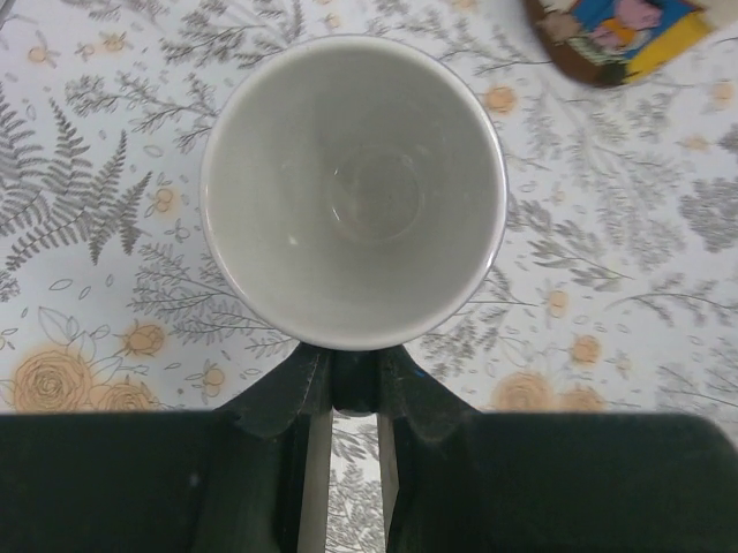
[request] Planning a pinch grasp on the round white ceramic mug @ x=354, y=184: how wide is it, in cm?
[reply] 6.8
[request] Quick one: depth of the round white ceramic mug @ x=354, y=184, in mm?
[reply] 148
